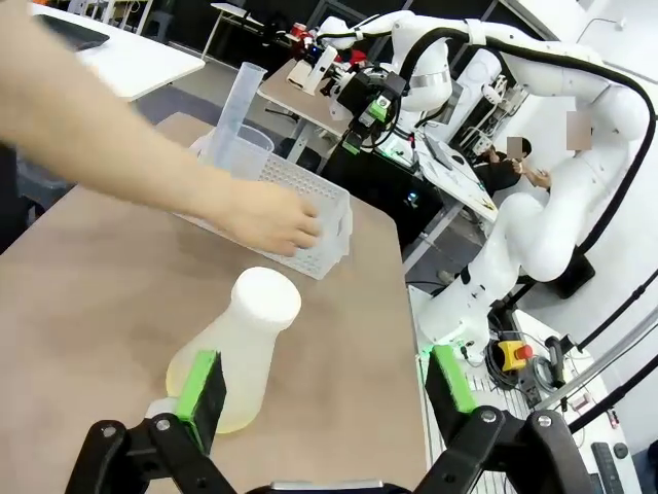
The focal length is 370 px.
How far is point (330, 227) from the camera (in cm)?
67.5
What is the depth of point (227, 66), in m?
4.170
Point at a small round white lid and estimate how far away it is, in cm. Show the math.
Pixel: (263, 292)
Edges: (240, 277), (296, 315)
Apparent size = √((296 − 240)² + (315 − 277)²) = 68 px
True size ≈ 5.0 cm
Depth = focal length × true size / apparent size = 370 × 5.0 / 68 = 27.2 cm
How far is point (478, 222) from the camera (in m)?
4.385
